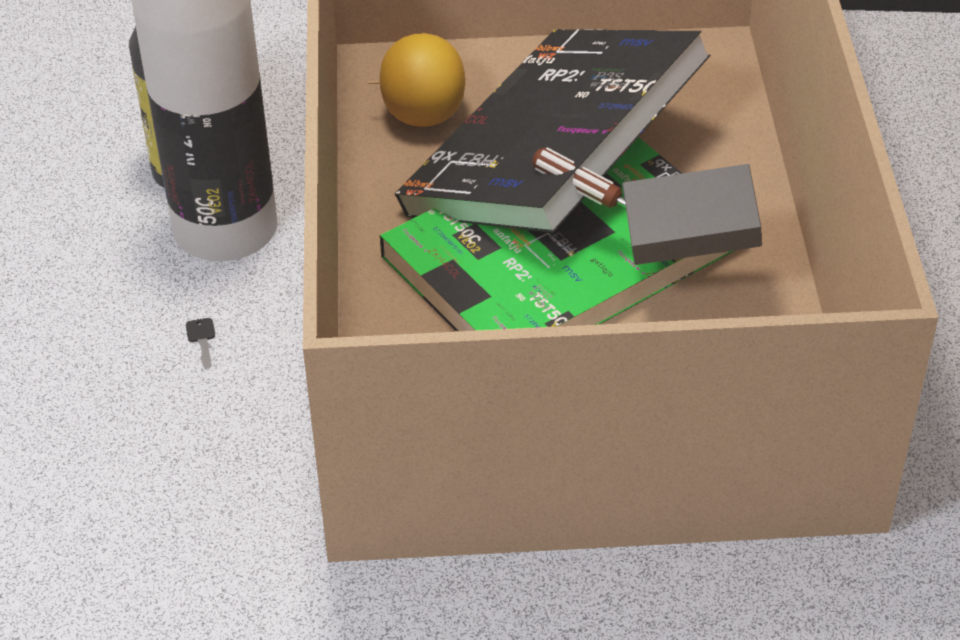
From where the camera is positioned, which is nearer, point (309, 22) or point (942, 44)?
point (309, 22)

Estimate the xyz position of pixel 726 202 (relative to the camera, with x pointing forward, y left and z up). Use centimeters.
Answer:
(144.1, -18.8, 9.0)

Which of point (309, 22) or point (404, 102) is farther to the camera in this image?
point (404, 102)

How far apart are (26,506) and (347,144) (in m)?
0.451

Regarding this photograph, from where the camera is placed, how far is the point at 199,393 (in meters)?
1.450

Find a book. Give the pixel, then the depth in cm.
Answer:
(560,113), 156.2 cm

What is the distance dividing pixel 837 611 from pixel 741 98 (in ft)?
1.812

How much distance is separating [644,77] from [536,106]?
96mm

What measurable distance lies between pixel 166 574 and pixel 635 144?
554 millimetres

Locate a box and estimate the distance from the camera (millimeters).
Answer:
(692, 214), 1440 millimeters

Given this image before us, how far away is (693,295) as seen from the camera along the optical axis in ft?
4.963

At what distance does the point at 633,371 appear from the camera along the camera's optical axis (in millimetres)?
1211

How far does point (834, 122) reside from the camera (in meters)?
1.420

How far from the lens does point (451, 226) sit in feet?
5.039

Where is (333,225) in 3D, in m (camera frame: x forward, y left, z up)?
(1.498, 0.116, 0.075)

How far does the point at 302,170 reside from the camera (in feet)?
5.344

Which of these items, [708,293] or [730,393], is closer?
[730,393]

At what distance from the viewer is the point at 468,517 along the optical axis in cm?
130.9

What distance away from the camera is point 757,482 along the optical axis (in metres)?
1.299
